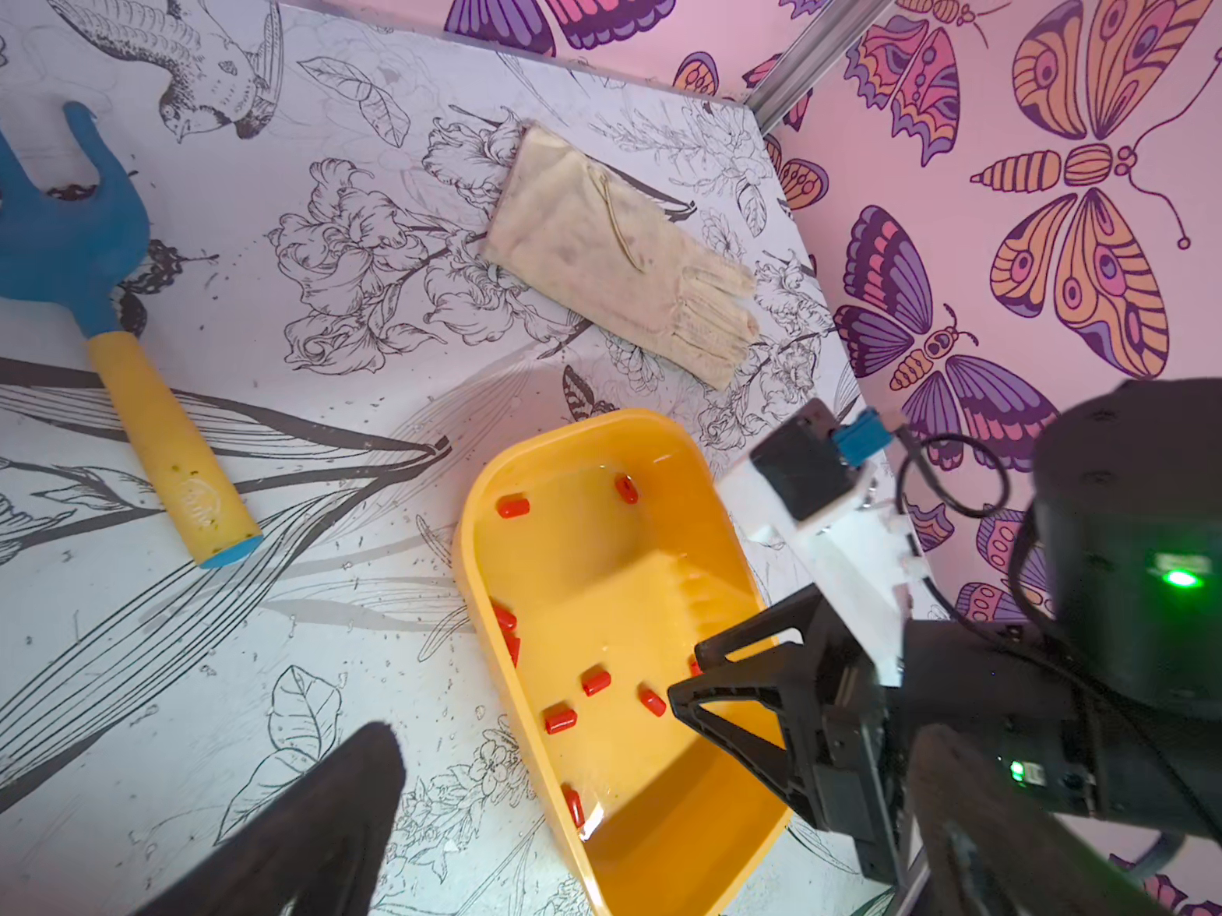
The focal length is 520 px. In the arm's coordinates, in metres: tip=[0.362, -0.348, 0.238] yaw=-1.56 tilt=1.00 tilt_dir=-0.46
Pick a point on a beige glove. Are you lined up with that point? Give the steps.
Beige glove: pixel (625, 250)
Spot straight below the gripper: (402, 709)
Gap right in the image: about 0.114 m
Gap up in the image: about 0.324 m
Image right, in the arm's axes = (cos(yaw), sin(yaw)) = (cos(-1.56), sin(-1.56)) = (0.011, -1.000)
Image up, in the arm's axes = (-sin(yaw), cos(yaw)) = (1.000, 0.011)
Move = gap right * image right + gap up * image up = 0.114 * (0.011, -1.000) + 0.324 * (1.000, 0.011) = (0.325, -0.110) m
New position = tip + move = (0.362, -0.348) + (0.325, -0.110) = (0.687, -0.458) m
Length of the move = sqrt(0.325^2 + (-0.110)^2) = 0.343 m
Lined up (within 0.02 m)? 0.343 >= 0.02, so no
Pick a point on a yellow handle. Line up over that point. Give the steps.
Yellow handle: pixel (170, 443)
Spot straight below the gripper: (402, 709)
Gap right in the image: about -0.114 m
Gap up in the image: about 0.101 m
Image right, in the arm's axes = (cos(yaw), sin(yaw)) = (cos(-1.56), sin(-1.56)) = (0.011, -1.000)
Image up, in the arm's axes = (-sin(yaw), cos(yaw)) = (1.000, 0.011)
Move = gap right * image right + gap up * image up = -0.114 * (0.011, -1.000) + 0.101 * (1.000, 0.011) = (0.100, 0.115) m
New position = tip + move = (0.362, -0.348) + (0.100, 0.115) = (0.462, -0.233) m
Length of the move = sqrt(0.100^2 + 0.115^2) = 0.152 m
Lined up before moving (within 0.02 m)? 0.152 >= 0.02, so no
